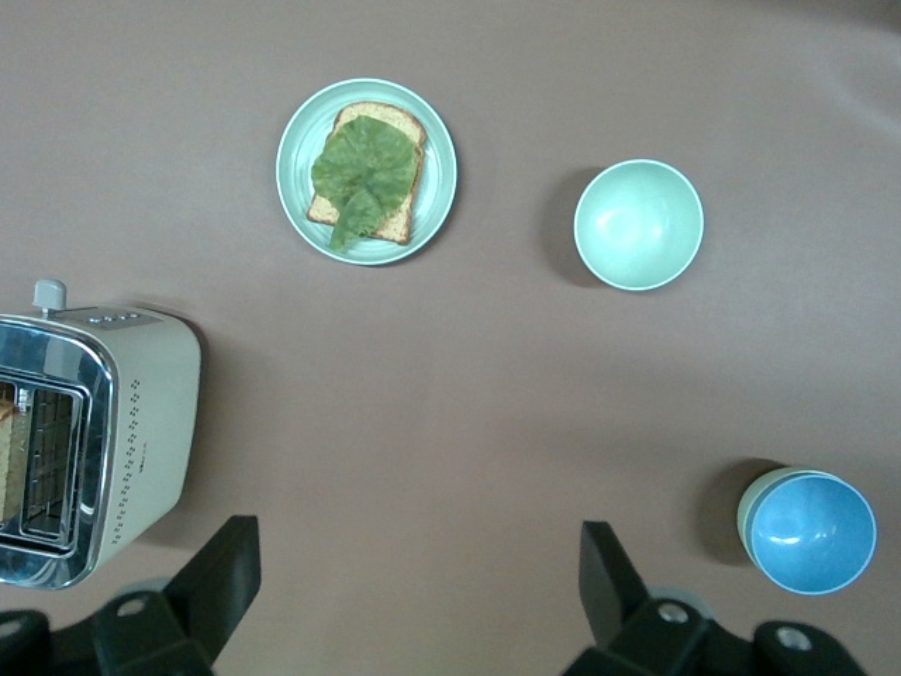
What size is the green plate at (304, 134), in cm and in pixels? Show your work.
Physical size: about 20.0 cm
Edge pixels: (366, 79), (366, 264)
Size in the image = 264 - 79 = 185 px
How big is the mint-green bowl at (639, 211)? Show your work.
Physical size: about 13.7 cm
Edge pixels: (639, 159), (639, 290)
Size in the image = 290 - 159 = 131 px
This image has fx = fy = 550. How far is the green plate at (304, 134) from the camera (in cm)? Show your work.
Depth = focal length * physical size / size in the image = 550 * 20.0 / 185 = 59.5 cm
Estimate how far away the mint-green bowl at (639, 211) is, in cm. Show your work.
Depth = focal length * physical size / size in the image = 550 * 13.7 / 131 = 57.5 cm
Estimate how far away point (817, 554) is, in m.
0.624
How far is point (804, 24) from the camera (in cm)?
59.0
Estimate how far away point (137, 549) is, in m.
0.685
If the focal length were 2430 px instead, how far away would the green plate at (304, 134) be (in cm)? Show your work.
Depth = focal length * physical size / size in the image = 2430 * 20.0 / 185 = 262.7 cm
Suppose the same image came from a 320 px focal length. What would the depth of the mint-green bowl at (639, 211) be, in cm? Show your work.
Depth = focal length * physical size / size in the image = 320 * 13.7 / 131 = 33.5 cm
